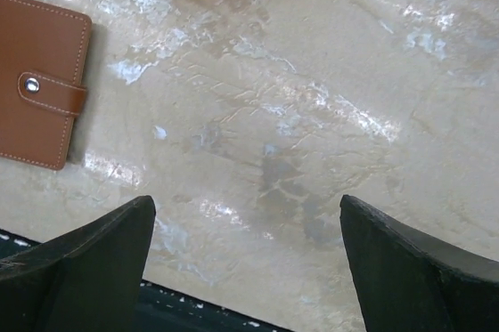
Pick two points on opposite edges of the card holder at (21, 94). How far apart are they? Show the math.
Physical size ≈ 10.3 cm
Edge pixels: (4, 157), (40, 2)
Size in pixels = √((40 - 4)² + (157 - 2)²) = 159 px
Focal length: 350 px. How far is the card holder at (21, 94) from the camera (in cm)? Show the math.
Distance = focal length · physical size / size in pixels = 350 · 10.3 / 159 = 22.7 cm
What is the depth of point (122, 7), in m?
0.233
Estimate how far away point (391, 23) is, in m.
0.231
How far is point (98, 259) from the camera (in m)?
0.096
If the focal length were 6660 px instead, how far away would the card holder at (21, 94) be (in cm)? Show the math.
Distance = focal length · physical size / size in pixels = 6660 · 10.3 / 159 = 431.4 cm
